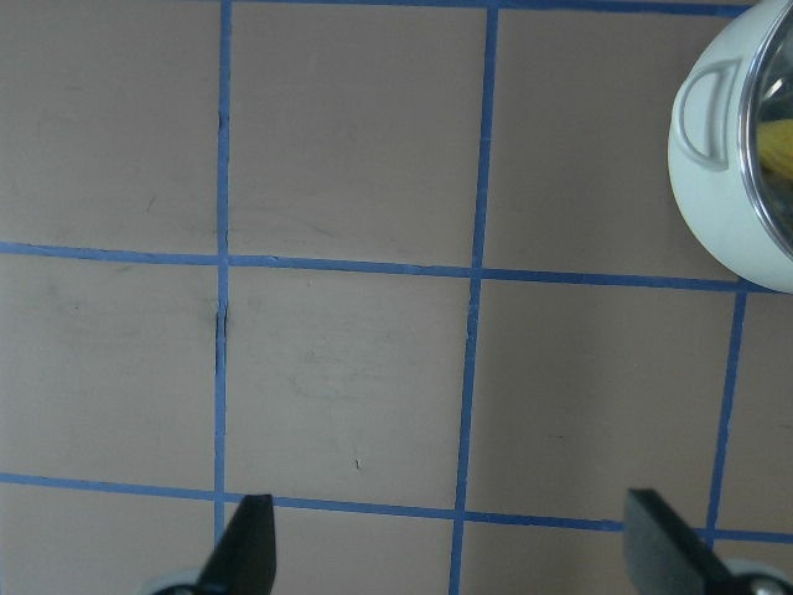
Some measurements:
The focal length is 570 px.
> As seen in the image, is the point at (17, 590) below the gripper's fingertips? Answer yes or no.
Yes
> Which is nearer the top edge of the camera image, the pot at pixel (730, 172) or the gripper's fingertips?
The pot at pixel (730, 172)
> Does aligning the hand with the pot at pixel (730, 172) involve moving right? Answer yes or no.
Yes
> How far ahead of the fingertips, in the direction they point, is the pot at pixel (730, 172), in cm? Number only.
25.0
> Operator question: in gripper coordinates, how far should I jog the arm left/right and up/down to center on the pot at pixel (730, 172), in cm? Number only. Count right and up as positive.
[21.8, 12.0]
